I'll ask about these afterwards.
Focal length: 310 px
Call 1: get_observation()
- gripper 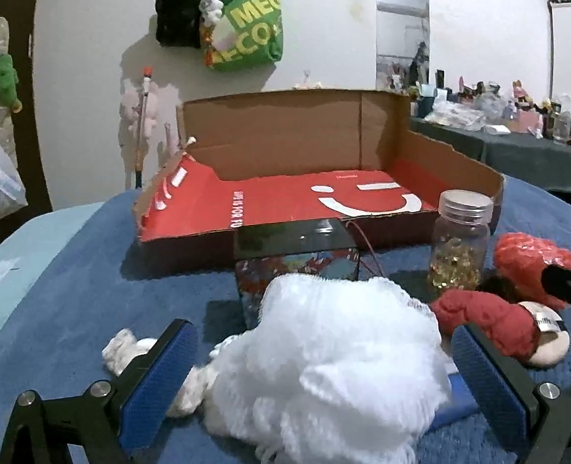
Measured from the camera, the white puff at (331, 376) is 0.08 m away.
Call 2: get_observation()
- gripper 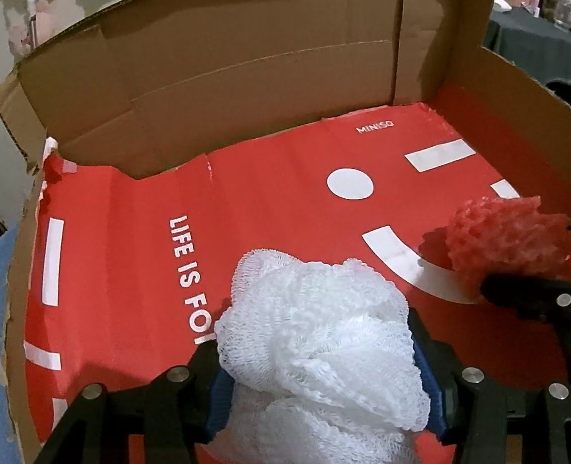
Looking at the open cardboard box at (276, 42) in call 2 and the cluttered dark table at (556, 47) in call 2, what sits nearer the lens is the open cardboard box.
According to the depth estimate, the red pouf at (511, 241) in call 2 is 0.11 m from the camera.
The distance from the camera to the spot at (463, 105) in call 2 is 0.23 m.
